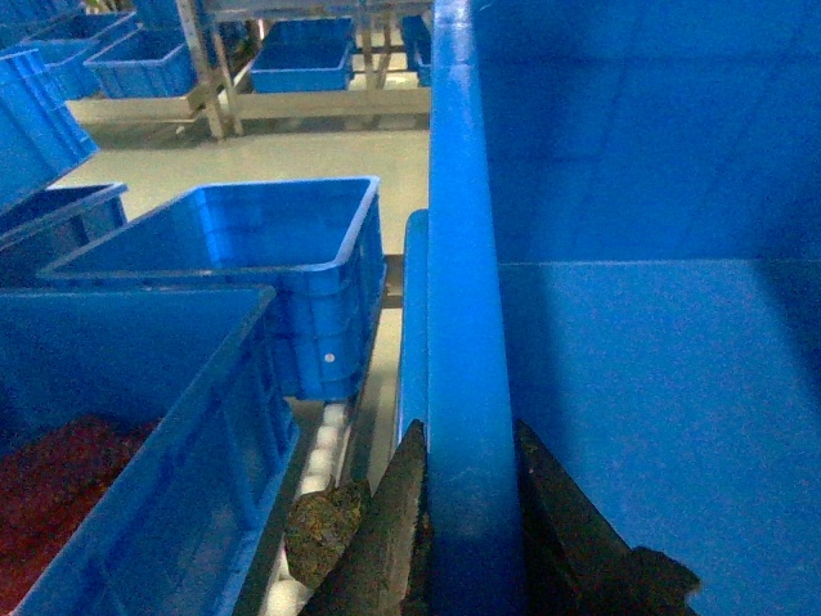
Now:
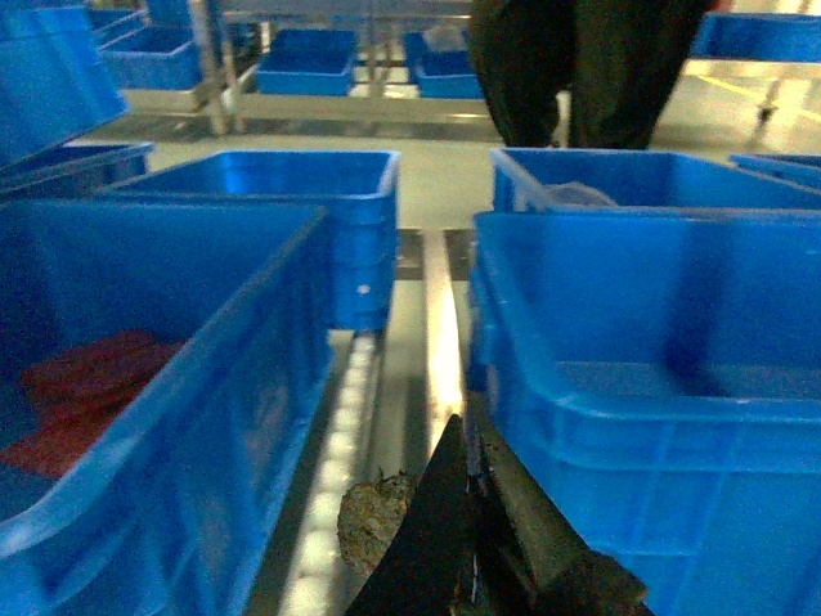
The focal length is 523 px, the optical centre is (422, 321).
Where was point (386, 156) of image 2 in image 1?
[367, 183]
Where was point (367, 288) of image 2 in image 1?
[333, 357]
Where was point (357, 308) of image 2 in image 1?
[323, 377]
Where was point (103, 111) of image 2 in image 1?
[70, 157]
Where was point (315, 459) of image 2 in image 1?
[270, 572]
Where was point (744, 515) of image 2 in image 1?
out of view
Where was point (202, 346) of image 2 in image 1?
[58, 581]
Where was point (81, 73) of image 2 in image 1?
[40, 122]
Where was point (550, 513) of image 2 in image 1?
on the gripper
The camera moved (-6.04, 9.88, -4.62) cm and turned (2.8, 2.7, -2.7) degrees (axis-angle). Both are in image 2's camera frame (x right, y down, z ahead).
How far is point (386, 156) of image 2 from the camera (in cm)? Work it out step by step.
In image 1: (367, 183)
Lens distortion: small
Without the rotation = (367, 183) rotated by (-2.8, -2.7, 2.7) degrees = (349, 206)
Shift in y = 206 - 156 = 50 px
Pixels from centre = 206 - 321 = -115 px
Depth = (focal length * move down - pixels from centre * move ahead) / shift = (523 * 9.88 - (-115) * (-4.62)) / 50 = (5167.24 - 531.3) / 50 = 4635.94 / 50 = 92.7 cm
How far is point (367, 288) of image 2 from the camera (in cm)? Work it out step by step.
In image 1: (333, 357)
Lens distortion: small
Without the rotation = (333, 357) rotated by (-2.8, -2.7, 2.7) degrees = (305, 378)
Shift in y = 378 - 288 = 90 px
Pixels from centre = 378 - 321 = 57 px
Depth = (focal length * move down - pixels from centre * move ahead) / shift = (523 * 9.88 - 57 * (-4.62)) / 90 = (5167.24 - (-263.34)) / 90 = 5430.58 / 90 = 60.3 cm
